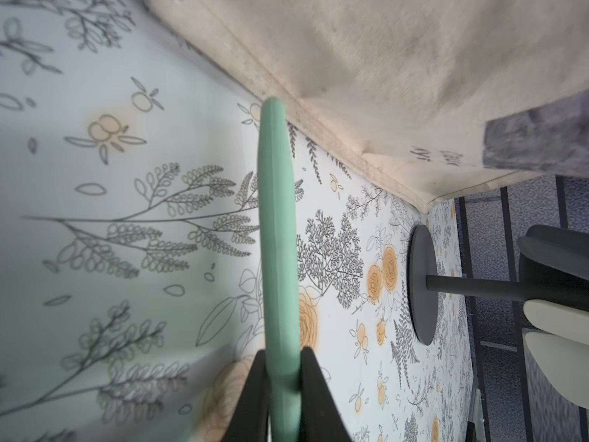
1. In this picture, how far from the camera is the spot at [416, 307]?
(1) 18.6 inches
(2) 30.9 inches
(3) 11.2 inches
3
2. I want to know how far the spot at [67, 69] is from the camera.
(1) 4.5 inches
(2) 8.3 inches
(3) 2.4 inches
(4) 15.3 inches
3
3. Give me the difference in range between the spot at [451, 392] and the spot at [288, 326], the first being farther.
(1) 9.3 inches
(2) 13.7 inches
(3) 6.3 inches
2
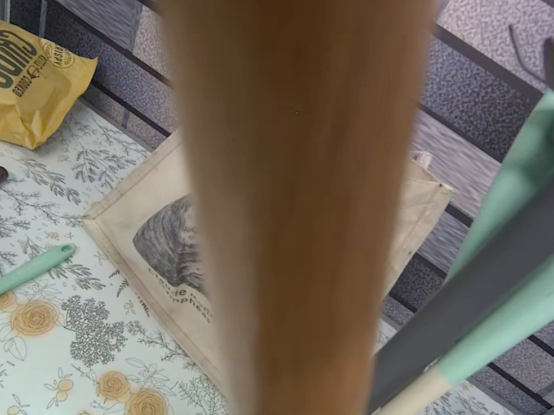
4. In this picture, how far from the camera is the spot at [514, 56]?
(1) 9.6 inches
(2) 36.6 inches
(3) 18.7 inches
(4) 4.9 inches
3
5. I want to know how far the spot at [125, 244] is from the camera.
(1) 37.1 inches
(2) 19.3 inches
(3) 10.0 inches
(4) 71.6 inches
2
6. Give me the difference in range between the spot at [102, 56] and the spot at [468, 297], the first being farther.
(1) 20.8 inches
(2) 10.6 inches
1
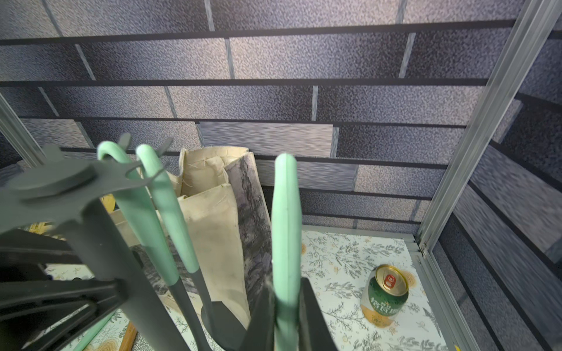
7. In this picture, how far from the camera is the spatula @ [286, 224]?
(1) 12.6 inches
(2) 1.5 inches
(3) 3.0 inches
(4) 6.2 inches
3
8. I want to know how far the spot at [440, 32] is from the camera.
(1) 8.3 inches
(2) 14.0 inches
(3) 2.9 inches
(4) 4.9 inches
2
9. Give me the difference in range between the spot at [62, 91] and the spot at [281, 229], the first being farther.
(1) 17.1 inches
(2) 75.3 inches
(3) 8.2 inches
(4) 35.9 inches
1
